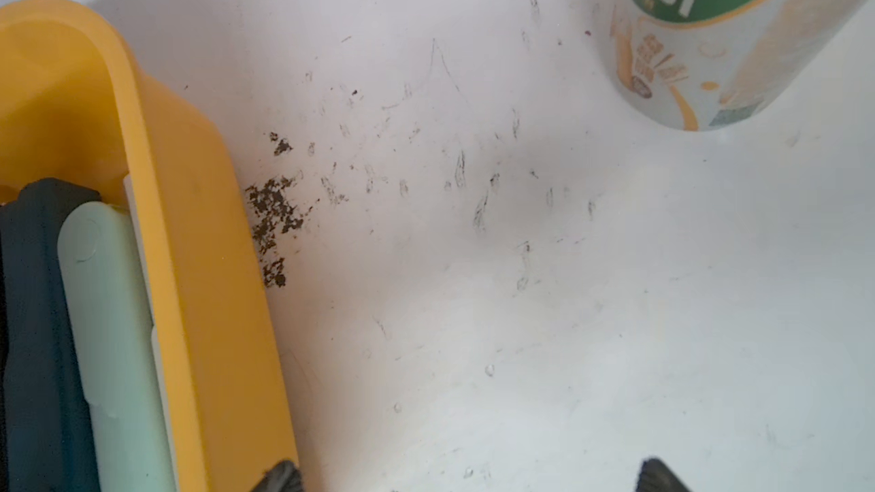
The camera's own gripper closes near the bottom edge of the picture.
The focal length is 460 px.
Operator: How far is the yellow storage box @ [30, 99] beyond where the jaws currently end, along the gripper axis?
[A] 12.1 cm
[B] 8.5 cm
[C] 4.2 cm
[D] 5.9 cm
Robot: [A] 12.1 cm
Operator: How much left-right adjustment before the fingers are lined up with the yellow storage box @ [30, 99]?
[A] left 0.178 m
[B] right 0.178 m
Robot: [A] left 0.178 m
